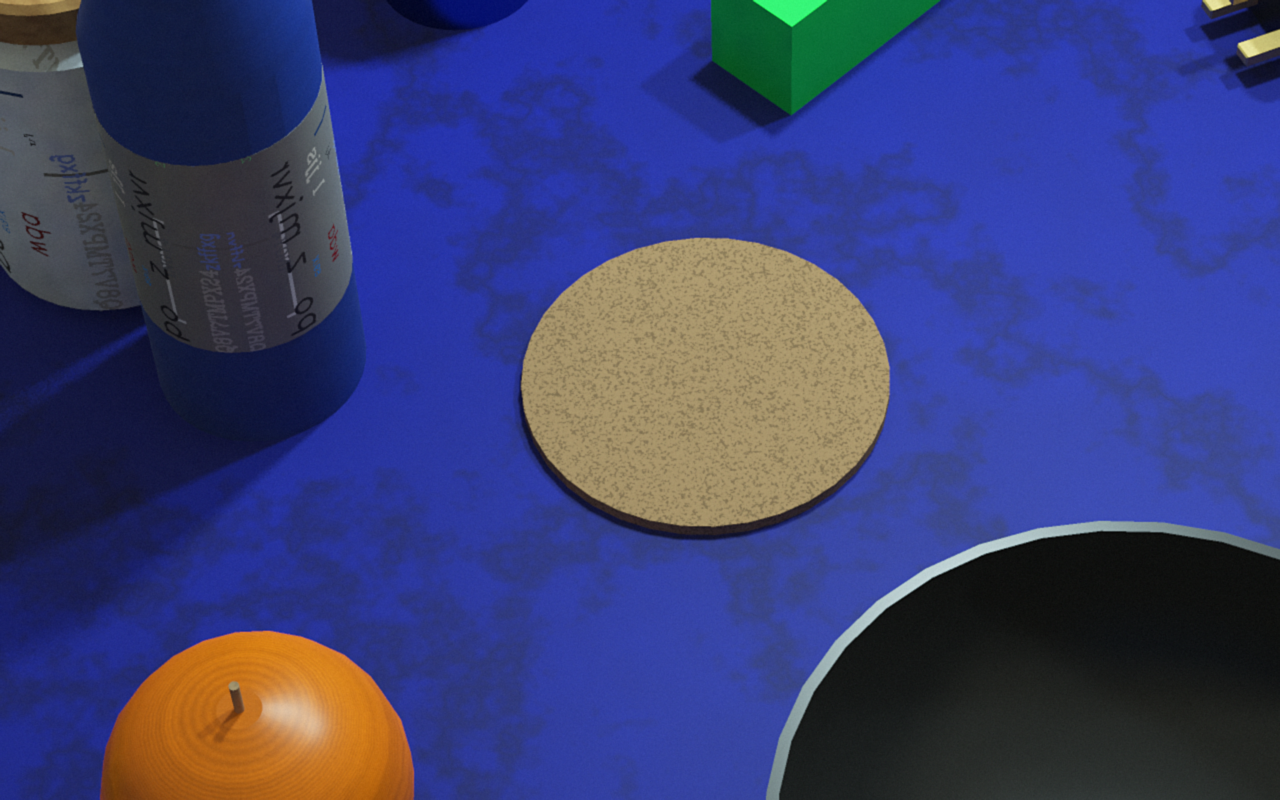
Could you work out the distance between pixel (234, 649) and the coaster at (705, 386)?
Roughly 18.3 cm in a straight line.
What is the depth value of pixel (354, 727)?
75.8 cm, roughly.
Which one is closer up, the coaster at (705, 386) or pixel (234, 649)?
Pixel (234, 649) is closer.
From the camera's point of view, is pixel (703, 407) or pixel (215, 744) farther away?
Farther: pixel (703, 407)
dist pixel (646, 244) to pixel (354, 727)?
~22.5 cm
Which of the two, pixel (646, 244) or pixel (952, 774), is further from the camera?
Pixel (646, 244) is the more distant one.
